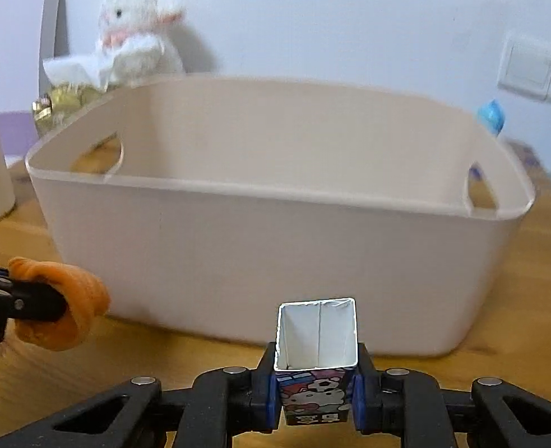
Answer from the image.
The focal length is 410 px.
Q1. Which object has the greater depth, the point at 218,217 or the point at 26,97?
A1. The point at 26,97 is further away.

Q2. Say how far the point at 26,97 is from the point at 218,217.
A2. It comes to 720 mm.

Q3. Please identify which of the point at 536,141 and the point at 394,280 is nearest the camera.
A3. The point at 394,280 sits closer.

Q4. Could you work out the distance between the point at 208,267 and the point at 536,141?
A4. Just about 637 mm.

Q5. So how far away from us is the point at 255,352 in this picture?
A5. Roughly 255 mm.

Q6. Does the point at 403,44 or the point at 208,267 sit farther from the camera?
A6. The point at 403,44, I'd say.

Q7. Could you work out the distance between the point at 403,44 and the point at 255,352?
A7. About 539 mm.

